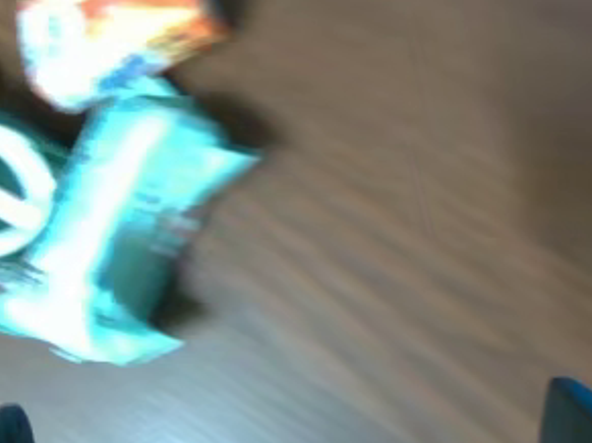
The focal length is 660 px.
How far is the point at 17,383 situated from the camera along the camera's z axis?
288mm

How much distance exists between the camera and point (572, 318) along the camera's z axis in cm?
24.8

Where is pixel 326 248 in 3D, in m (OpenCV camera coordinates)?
(0.012, 0.011, 0.268)

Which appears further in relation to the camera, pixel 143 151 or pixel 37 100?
pixel 37 100

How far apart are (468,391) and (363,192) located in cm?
8.6

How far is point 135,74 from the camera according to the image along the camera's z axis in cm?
26.6

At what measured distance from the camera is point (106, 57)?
261 mm

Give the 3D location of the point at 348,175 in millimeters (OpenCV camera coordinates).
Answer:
(21, -19, 269)

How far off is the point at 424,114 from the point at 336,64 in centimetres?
4.2

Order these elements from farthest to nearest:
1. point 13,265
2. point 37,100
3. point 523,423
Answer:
point 37,100, point 13,265, point 523,423

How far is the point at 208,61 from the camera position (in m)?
0.28

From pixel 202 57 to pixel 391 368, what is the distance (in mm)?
153

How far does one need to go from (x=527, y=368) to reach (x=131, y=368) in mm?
159

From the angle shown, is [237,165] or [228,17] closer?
[237,165]

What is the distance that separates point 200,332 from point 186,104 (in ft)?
0.31

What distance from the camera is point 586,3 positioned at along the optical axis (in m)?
0.26

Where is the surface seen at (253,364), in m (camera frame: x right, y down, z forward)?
(-0.018, 0.058, 0.269)

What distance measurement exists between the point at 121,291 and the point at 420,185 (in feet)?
0.41

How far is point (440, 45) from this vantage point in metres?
0.27

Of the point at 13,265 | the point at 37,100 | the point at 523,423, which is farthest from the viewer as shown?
the point at 37,100

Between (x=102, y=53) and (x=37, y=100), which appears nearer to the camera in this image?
(x=102, y=53)

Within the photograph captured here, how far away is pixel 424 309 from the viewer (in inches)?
10.17

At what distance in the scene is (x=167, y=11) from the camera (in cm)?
25.5
